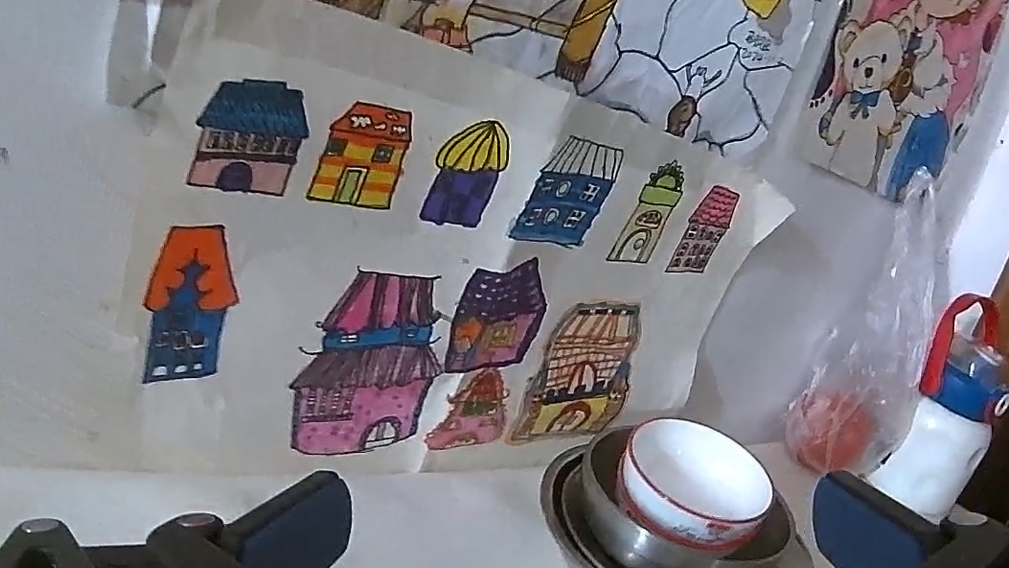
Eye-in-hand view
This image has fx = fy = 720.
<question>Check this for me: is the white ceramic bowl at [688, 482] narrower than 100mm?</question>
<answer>yes</answer>
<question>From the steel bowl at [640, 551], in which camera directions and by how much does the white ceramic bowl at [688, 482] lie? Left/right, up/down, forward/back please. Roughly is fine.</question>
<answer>right by 29mm / up by 28mm / forward by 35mm</answer>
